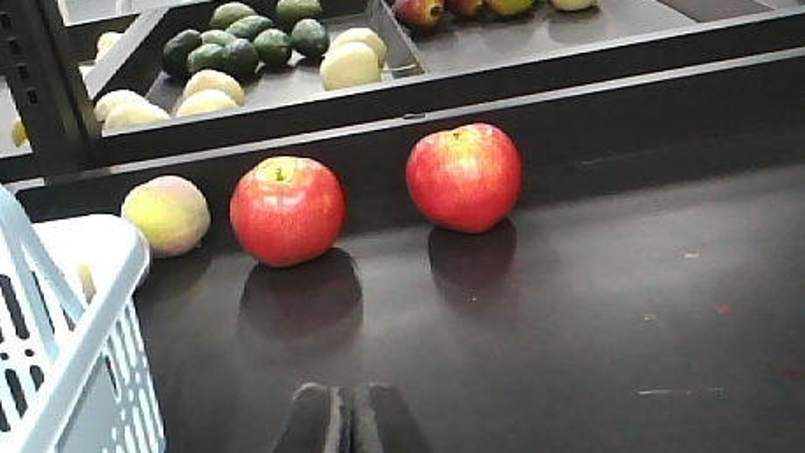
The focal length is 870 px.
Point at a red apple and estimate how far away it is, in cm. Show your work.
Location: (461, 171)
Endpoints: (406, 178), (521, 178)
Span in pixels = 521 - 406 = 115 px
Physical span ≈ 9.6 cm
Distance from the camera = focal length * physical span / span in pixels = 870 * 9.6 / 115 = 72.6 cm
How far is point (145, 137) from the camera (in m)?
0.94
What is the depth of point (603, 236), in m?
0.70
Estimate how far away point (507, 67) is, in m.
0.91
